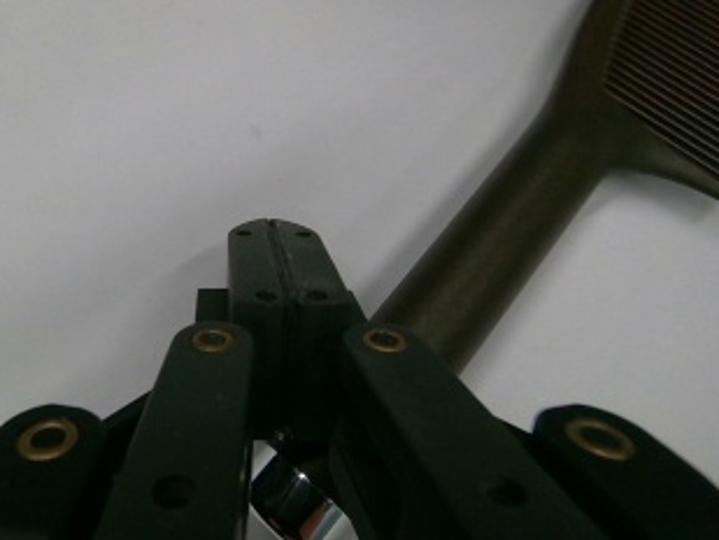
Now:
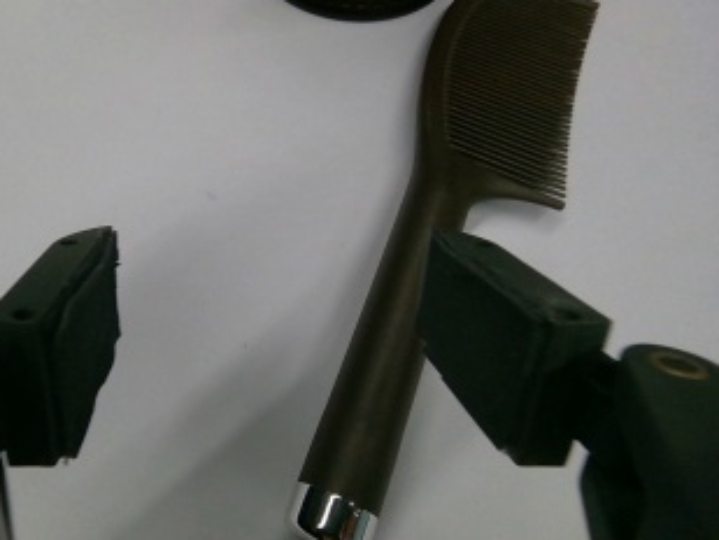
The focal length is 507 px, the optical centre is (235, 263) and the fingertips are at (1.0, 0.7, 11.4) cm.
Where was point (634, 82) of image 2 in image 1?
out of view
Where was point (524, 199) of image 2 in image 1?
[691, 184]
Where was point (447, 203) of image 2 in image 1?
[577, 157]
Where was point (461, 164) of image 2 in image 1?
[614, 115]
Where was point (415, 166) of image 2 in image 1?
[547, 103]
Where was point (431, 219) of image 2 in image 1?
[547, 172]
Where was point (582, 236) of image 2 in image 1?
out of view
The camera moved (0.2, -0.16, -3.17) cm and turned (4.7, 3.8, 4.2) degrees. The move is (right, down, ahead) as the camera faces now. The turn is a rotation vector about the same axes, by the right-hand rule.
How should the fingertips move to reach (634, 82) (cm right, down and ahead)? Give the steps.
Same point in image 1: out of view, so can't triangulate
Depth ≈ 17.8 cm
Right of the camera ≈ 14.2 cm
Down from the camera ≈ -6.4 cm
From the fingertips = (right, down, depth) − fingertips = (14.2, -6.4, 17.8) − (1.0, 0.7, 11.4) = (13.2, -7.1, 6.4) cm
Between the fingers? no
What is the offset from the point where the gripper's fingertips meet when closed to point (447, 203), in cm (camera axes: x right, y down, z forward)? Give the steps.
Same point in image 1: (577, 157)
Lens distortion: small
With the camera's turn undone = (577, 157) rotated by (-4.7, -3.8, -4.2) degrees = (519, 181)
Parallax in x = 519 − 447 = 72 px
Pixels from centre = 519 − 235 = 284 px
Depth = (focal length × move right − pixels from centre × move ahead) ÷ parallax = (507 × 0.2 − 284 × (-3.17)) ÷ 72 = (101.4 − (-900.28)) ÷ 72 = 1001.68 ÷ 72 = 13.9 cm
Right of the camera = (x − centre x) × depth ÷ focal length = (447 − 235) × 13.9 ÷ 507 = 5.8 cm
Down from the camera = (y − centre y) × depth ÷ focal length = (203 − 263) × 13.9 ÷ 507 = -1.6 cm
From the fingertips = (right, down, depth) − fingertips = (5.8, -1.6, 13.9) − (1.0, 0.7, 11.4) = (4.8, -2.3, 2.5) cm
Between the fingers? no
